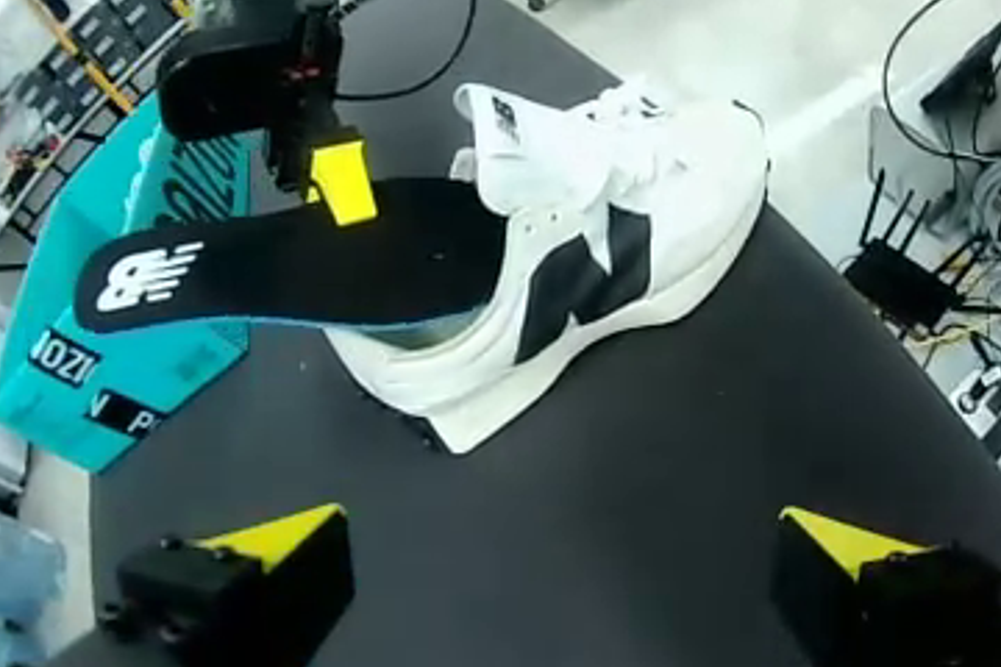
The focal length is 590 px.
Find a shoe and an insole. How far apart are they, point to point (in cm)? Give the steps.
Shoe: at (629, 195), depth ≈ 31.6 cm
Insole: at (418, 265), depth ≈ 27.4 cm
Gap in the image plane ≈ 11.4 cm
Depth gap = 31.6 − 27.4 = 4.2 cm
Distance = √(gap in the image plane² + depth gap²) = √(11.4² + 4.2²) = 12.1 cm
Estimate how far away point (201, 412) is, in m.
0.469
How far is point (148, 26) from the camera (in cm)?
207.7
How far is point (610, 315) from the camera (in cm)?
33.5
